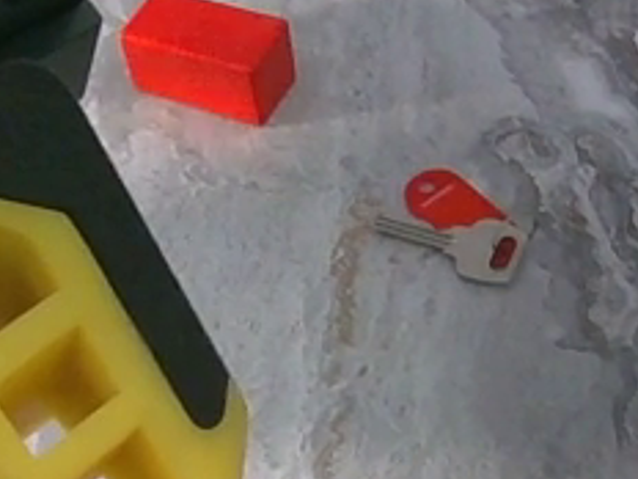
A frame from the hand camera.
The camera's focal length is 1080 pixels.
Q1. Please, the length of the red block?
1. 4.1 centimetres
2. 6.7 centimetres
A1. 2

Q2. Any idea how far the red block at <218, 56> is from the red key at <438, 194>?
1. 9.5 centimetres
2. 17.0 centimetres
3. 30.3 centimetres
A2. 1

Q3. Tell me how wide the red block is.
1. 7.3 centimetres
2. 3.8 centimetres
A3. 2

